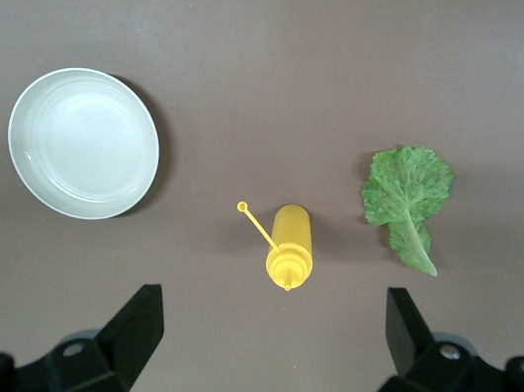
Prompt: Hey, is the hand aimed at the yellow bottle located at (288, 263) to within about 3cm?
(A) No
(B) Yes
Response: (A)

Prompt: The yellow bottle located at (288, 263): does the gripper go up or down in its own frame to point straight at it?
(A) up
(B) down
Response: (B)

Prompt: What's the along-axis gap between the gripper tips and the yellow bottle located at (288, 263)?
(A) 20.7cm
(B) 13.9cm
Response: (A)

